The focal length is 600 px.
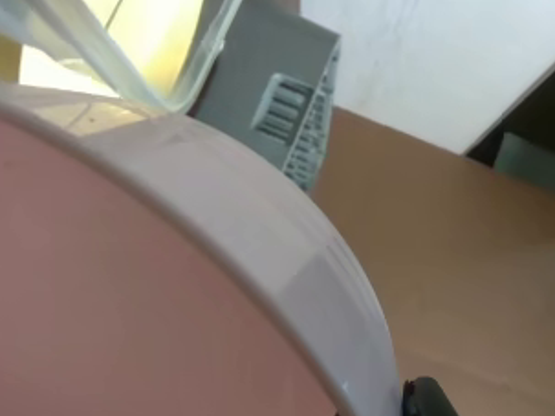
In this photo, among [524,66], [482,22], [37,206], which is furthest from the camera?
[524,66]

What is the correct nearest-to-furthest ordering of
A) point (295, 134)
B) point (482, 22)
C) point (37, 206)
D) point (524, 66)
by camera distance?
1. point (37, 206)
2. point (295, 134)
3. point (482, 22)
4. point (524, 66)

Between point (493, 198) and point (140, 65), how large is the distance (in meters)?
0.964

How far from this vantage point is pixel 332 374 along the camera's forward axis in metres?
0.065

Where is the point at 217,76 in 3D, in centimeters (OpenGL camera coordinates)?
(-5.3, 12.2, -56.6)

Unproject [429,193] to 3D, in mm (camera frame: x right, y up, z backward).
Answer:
(314, 30, -1197)

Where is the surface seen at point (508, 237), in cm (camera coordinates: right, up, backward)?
(48.1, -6.2, -118.6)

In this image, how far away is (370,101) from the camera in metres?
1.114

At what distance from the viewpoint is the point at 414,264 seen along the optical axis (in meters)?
1.179

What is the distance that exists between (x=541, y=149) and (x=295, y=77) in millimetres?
957

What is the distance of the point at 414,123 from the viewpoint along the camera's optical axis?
1.145 m

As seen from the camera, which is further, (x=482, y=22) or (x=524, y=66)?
(x=524, y=66)

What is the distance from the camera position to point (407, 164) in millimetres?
1203

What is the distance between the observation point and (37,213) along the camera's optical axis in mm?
117

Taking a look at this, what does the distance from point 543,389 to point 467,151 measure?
51.5cm

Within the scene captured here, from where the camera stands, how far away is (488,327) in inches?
45.73

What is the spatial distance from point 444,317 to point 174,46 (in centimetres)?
91.6

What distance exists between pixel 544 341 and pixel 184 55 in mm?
1036

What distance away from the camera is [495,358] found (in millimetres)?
1155

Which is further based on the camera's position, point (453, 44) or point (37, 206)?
point (453, 44)

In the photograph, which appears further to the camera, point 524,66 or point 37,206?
point 524,66

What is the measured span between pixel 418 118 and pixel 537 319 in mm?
490

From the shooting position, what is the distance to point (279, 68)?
56.8 centimetres
